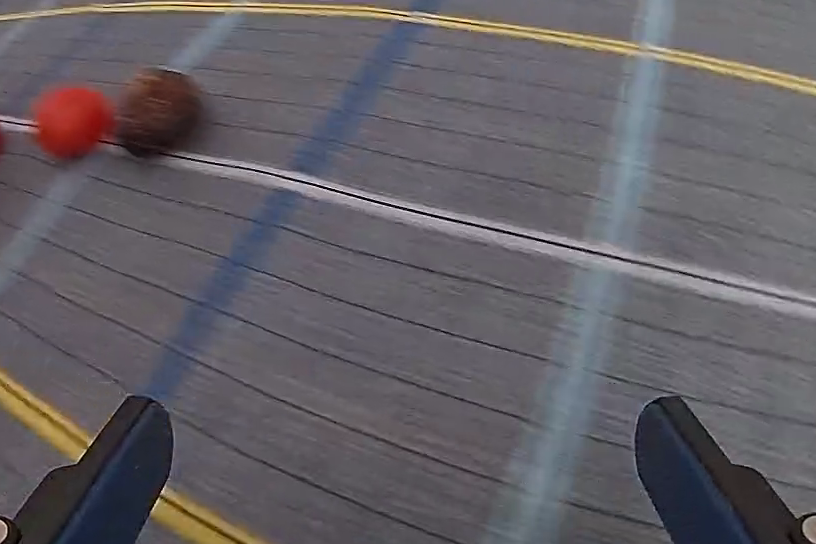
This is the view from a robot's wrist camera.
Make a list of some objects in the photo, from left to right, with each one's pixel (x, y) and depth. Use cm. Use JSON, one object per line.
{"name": "red ball", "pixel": [70, 121], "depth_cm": 22.6}
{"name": "dark brown ball", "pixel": [158, 111], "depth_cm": 21.9}

